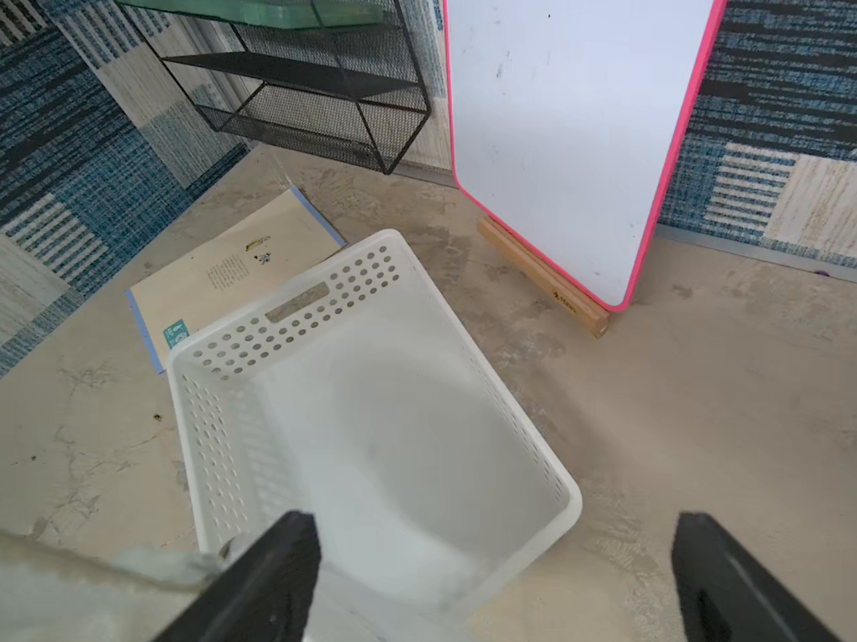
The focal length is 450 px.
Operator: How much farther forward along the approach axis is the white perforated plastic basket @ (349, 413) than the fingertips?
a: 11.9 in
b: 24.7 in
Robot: a
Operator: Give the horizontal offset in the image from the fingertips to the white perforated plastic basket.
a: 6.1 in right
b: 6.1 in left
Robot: b
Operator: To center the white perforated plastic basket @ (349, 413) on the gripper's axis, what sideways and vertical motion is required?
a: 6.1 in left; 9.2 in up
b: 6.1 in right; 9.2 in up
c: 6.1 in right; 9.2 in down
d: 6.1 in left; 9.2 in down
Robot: d
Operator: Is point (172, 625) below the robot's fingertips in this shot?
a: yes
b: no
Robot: a
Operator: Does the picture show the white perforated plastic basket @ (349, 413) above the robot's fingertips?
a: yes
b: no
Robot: a
